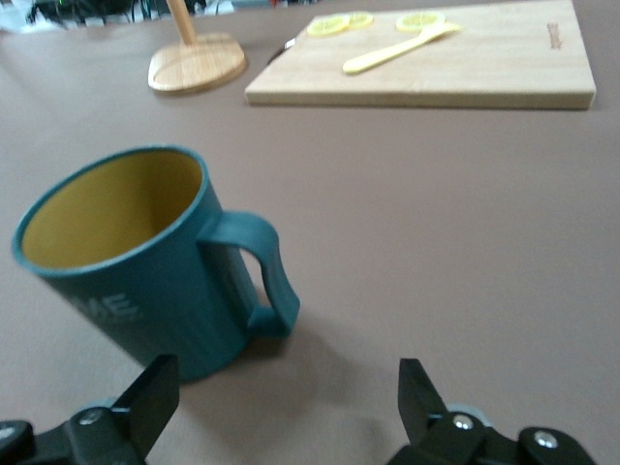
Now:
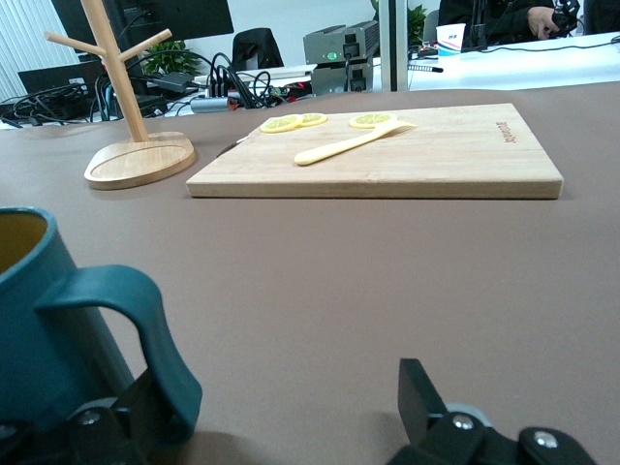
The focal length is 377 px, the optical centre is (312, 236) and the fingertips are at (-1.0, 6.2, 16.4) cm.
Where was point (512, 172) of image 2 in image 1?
[549, 84]
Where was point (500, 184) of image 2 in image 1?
[535, 96]
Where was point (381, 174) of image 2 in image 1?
[423, 84]
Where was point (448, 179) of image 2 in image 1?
[486, 91]
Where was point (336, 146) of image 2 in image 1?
[383, 53]
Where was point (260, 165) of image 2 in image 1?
[310, 73]
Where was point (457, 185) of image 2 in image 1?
[495, 97]
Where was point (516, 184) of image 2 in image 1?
[551, 96]
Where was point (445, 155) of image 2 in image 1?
[487, 64]
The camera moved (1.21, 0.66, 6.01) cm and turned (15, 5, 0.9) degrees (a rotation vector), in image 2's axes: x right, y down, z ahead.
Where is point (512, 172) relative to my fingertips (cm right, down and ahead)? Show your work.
Match in image 1: (549, 84)
Lens distortion: small
With the camera's turn undone = (549, 84) rotated by (-15, -5, -0.9) degrees = (491, 191)
Shift in x = 491 - 512 = -21 px
Pixels from centre = 491 - 312 = 179 px
Depth = (focal length * move right - pixels from centre * move ahead) / shift = (377 * 1.21 - 179 * 6.01) / (-21) = (456.17 - 1075.79) / (-21) = -619.62 / (-21) = 29.5 cm
Right of the camera ≈ 15.8 cm
Down from the camera ≈ -5.1 cm
From the fingertips = (right, down, depth) - fingertips = (15.8, -5.1, 29.5) - (-1.0, 6.2, 16.4) = (16.8, -11.3, 13.1) cm
Between the fingers? no
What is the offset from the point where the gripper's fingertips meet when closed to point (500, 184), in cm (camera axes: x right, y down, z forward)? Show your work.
Match in image 1: (535, 96)
Lens distortion: small, but the point shifts too little to triangulate reliably
Estimated depth ≈ 28.9 cm
Right of the camera = (x - centre x) * depth / focal length = (500 - 312) * 28.9 / 377 = 14.4 cm
Down from the camera = (y - centre y) * depth / focal length = (184 - 236) * 28.9 / 377 = -4.0 cm
From the fingertips = (right, down, depth) - fingertips = (14.4, -4.0, 28.9) - (-1.0, 6.2, 16.4) = (15.4, -10.2, 12.5) cm
Between the fingers? no
